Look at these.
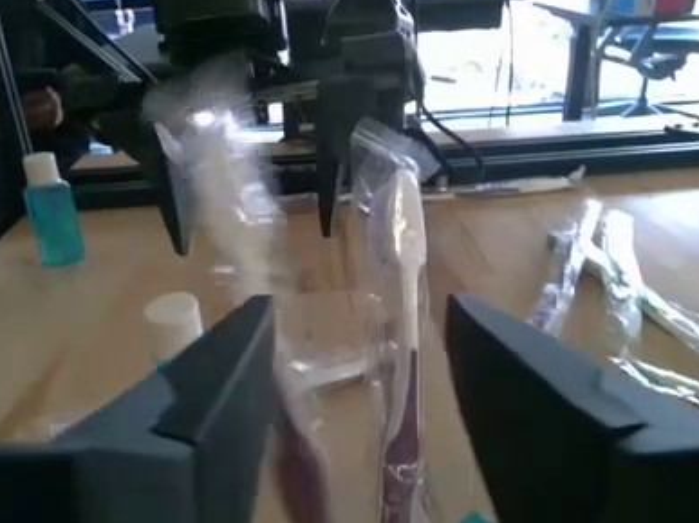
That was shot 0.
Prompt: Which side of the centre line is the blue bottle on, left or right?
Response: Left

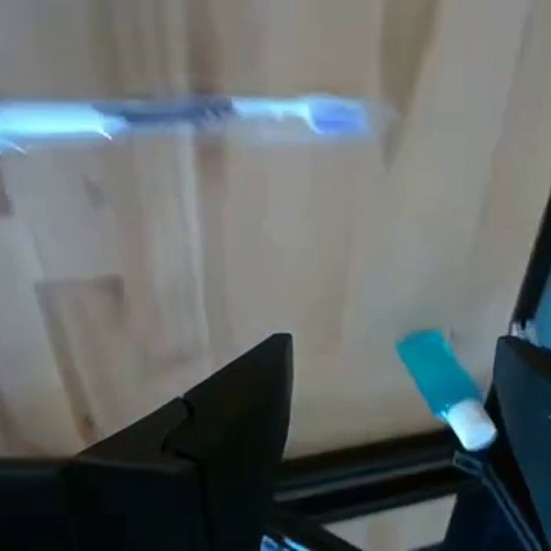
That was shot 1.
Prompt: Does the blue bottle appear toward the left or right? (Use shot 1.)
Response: Right

